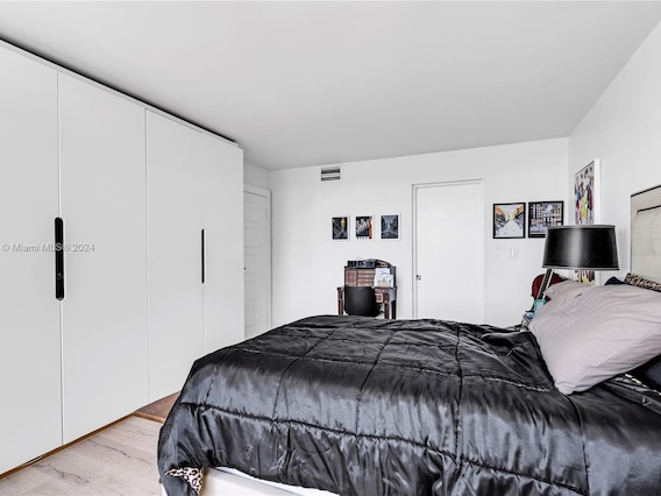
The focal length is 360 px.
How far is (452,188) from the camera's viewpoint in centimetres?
455

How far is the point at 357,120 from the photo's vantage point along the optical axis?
340cm

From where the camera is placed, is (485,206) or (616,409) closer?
(616,409)

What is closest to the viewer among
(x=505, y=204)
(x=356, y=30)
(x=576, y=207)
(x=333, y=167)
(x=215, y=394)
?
(x=215, y=394)

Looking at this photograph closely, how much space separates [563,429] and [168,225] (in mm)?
2957

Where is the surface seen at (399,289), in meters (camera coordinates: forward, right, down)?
(4.73, 0.90, 0.54)

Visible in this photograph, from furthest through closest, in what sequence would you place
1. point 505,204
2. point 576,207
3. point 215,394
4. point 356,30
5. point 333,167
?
point 333,167 → point 505,204 → point 576,207 → point 356,30 → point 215,394

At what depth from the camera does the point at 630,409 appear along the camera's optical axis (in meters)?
1.11

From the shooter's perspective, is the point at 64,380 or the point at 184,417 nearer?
the point at 184,417

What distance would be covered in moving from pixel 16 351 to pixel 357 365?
1.98 metres

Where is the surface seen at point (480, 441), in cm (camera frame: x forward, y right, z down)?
(118, 48, 63)

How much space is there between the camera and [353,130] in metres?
3.70

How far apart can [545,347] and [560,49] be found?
1.84 meters

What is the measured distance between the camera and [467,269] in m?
4.47

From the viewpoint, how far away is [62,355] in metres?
2.24

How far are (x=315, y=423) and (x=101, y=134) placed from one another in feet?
8.03

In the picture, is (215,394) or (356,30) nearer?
(215,394)

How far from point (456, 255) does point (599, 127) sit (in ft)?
6.55

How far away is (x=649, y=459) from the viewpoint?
1.03m

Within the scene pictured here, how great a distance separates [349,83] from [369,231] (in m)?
2.49

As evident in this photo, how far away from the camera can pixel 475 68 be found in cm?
243

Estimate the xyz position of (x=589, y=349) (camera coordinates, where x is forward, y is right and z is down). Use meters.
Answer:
(1.24, 0.87, 0.34)

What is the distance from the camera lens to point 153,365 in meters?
2.89
